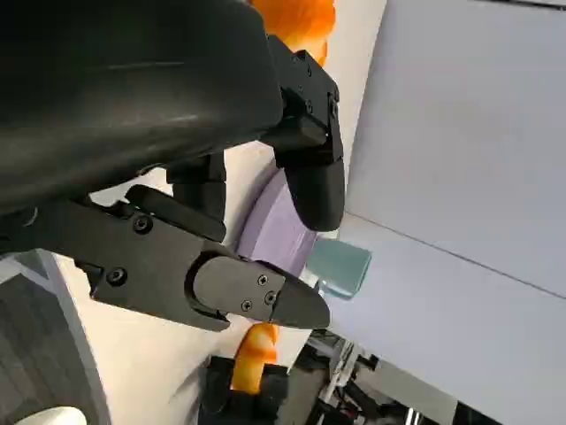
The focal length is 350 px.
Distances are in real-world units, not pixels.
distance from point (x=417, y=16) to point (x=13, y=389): 136.2 cm.
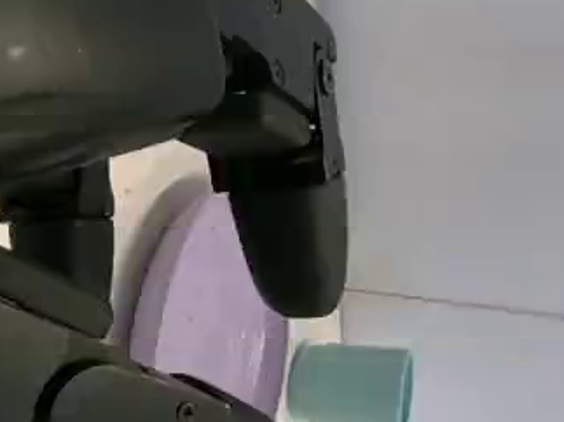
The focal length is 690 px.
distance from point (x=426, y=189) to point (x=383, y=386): 18.8 cm.
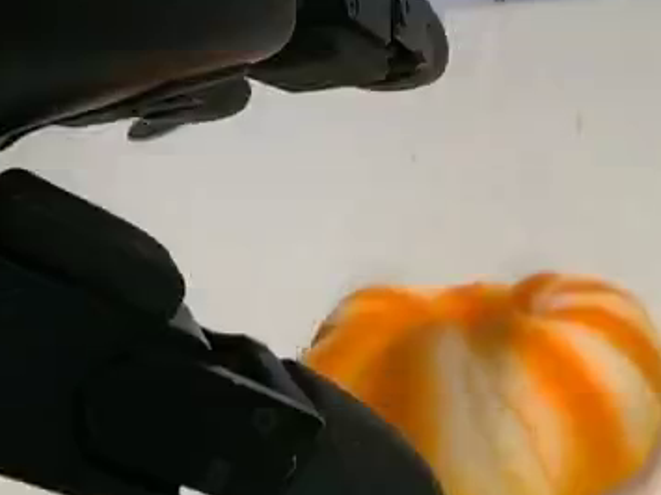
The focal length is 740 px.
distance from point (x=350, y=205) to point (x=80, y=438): 27.6 cm.
